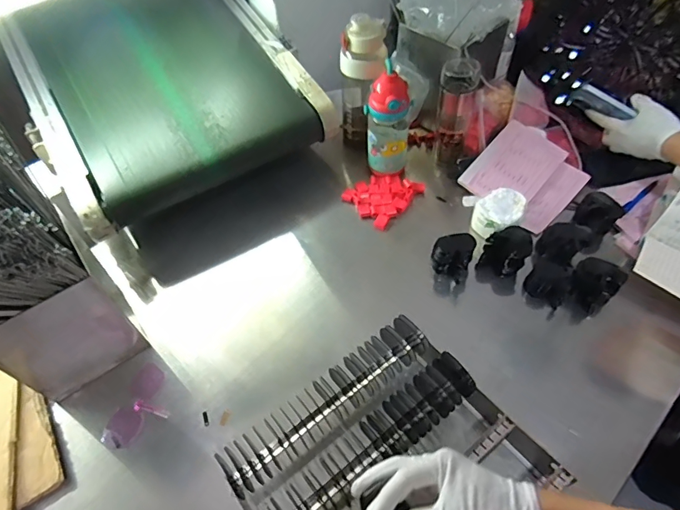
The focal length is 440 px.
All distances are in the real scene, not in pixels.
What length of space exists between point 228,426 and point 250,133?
486 mm

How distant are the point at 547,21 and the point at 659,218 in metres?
0.451

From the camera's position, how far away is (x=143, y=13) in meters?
0.925

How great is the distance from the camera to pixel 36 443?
0.588m

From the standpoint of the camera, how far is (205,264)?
105.1 cm

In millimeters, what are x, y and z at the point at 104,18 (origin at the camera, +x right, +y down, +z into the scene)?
(-486, -488, 900)

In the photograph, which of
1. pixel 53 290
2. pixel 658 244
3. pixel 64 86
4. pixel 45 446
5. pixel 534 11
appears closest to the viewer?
pixel 53 290

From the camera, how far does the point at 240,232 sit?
104.4cm

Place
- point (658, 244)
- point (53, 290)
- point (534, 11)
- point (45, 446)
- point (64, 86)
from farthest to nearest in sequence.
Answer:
point (534, 11) → point (64, 86) → point (658, 244) → point (45, 446) → point (53, 290)

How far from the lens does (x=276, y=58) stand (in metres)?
0.881

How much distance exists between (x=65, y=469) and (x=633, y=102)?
3.469 feet

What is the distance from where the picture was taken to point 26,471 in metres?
0.567

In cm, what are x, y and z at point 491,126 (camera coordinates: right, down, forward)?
(29.3, -25.0, 87.1)

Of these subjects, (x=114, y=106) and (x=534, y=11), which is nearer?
(x=114, y=106)

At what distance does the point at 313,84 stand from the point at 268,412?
1.949ft

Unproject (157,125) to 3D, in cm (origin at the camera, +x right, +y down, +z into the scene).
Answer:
(-32.7, -23.1, 78.3)

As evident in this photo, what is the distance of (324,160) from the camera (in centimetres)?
100.4

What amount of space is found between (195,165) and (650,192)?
2.690 ft

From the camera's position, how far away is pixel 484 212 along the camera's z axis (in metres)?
0.749

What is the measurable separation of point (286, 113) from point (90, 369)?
53.5cm

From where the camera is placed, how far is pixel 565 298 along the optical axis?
680 millimetres

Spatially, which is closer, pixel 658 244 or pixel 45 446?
pixel 45 446

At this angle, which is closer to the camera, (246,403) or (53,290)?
(53,290)
